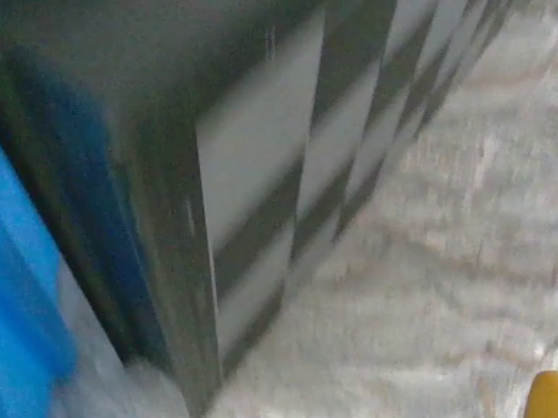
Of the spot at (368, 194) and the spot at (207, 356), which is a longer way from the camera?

The spot at (368, 194)

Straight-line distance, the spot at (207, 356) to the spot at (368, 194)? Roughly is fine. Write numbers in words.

Thirteen centimetres

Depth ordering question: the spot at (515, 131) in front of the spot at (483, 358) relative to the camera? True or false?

False

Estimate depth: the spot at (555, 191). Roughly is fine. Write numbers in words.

Thirty centimetres

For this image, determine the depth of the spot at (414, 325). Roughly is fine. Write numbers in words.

Twenty-five centimetres

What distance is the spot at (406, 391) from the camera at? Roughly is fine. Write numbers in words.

Twenty-four centimetres

